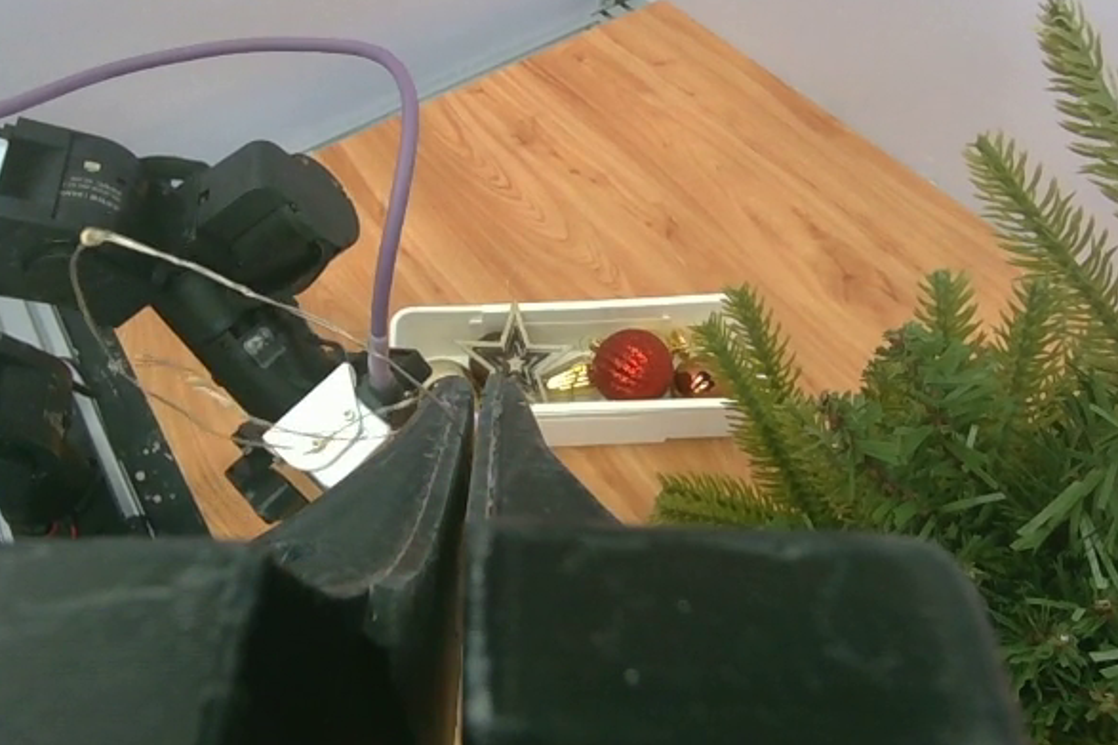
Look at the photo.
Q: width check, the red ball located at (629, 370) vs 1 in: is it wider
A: yes
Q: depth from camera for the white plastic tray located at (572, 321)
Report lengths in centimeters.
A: 63.1 cm
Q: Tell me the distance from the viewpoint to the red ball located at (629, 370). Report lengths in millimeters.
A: 577 mm
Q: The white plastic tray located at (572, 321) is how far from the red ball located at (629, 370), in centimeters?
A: 7.2 cm
